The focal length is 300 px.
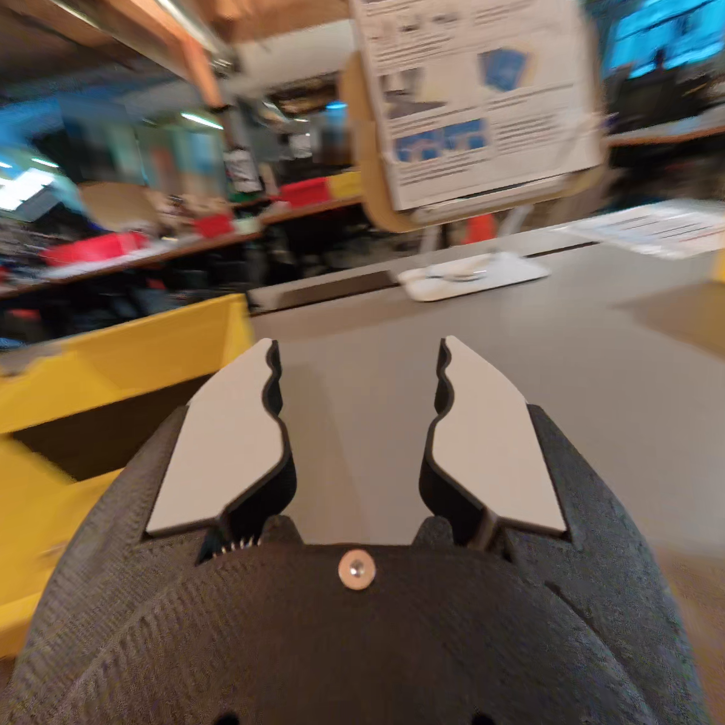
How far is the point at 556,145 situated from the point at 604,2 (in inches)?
302.10

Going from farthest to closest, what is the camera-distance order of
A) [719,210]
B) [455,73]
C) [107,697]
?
[719,210], [455,73], [107,697]

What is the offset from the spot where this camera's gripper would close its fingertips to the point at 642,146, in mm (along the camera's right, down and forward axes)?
(1824, -1400, 1838)

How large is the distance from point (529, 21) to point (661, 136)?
2004 mm

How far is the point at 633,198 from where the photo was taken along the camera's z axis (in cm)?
207.4

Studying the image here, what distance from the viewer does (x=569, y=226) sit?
0.697 meters

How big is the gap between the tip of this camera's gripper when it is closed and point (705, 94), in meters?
4.512

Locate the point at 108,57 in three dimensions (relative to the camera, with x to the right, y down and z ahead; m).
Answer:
(-3.703, -4.459, 4.442)

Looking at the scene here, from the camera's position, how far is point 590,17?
4854 millimetres

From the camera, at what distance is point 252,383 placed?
0.324ft

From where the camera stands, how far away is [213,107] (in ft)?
15.827

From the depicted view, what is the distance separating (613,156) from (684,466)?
2933 mm

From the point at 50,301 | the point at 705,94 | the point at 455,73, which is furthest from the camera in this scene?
the point at 705,94

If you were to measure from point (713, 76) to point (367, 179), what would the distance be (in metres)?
4.457

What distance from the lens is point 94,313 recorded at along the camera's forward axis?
2.004m

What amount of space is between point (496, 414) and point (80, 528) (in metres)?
0.098

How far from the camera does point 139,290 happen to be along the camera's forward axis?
224.1 centimetres

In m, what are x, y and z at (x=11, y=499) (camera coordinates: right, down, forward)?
(-0.295, 0.115, 0.255)

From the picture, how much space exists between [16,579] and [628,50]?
7994 millimetres

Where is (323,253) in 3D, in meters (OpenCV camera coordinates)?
(-0.317, -0.887, 2.467)

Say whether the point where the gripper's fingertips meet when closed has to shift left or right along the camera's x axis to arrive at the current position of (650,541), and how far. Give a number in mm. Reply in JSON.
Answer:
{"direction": "right", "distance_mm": 171}

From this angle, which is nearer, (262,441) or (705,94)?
(262,441)

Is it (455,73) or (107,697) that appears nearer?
(107,697)

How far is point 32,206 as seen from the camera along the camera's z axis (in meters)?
1.535

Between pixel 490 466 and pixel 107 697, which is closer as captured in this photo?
pixel 107 697

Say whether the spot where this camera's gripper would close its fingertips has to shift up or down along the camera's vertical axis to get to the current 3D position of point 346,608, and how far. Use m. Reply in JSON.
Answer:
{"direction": "down", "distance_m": 0.046}

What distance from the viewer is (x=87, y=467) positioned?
29.8cm
